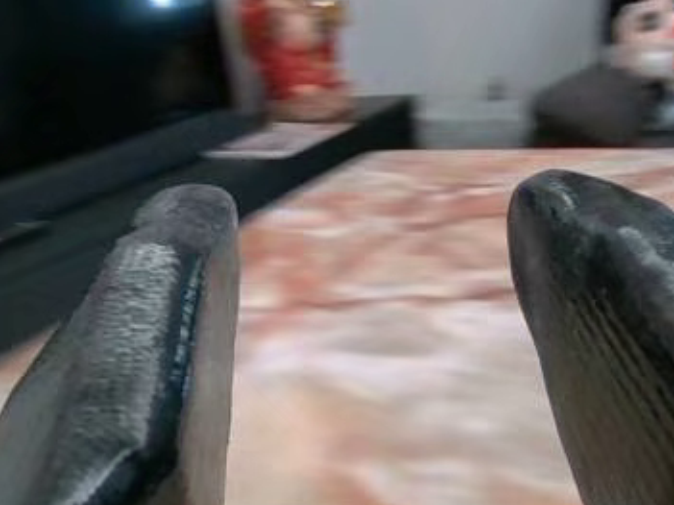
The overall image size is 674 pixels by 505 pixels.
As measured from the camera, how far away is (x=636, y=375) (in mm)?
65

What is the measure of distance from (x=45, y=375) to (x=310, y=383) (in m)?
0.319

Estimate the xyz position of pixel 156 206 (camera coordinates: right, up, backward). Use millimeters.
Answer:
(-19, 5, -83)

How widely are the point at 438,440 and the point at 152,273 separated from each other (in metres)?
0.261

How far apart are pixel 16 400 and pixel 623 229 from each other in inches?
2.22

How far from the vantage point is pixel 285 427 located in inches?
13.29

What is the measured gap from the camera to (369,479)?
29.1 centimetres

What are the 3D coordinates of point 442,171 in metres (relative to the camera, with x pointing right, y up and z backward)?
(0.100, 0.076, -0.748)

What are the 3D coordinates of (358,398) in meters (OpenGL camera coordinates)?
(0.009, -0.067, -0.354)

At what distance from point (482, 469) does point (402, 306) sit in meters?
0.172

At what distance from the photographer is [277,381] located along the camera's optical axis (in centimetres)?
38.2

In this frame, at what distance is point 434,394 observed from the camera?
0.349 meters

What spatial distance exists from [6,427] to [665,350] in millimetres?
52

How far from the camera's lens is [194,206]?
82 mm

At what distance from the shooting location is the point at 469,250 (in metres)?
0.529

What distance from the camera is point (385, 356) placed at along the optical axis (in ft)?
1.293

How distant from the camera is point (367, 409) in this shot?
13.53 inches

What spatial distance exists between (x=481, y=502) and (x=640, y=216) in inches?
8.41
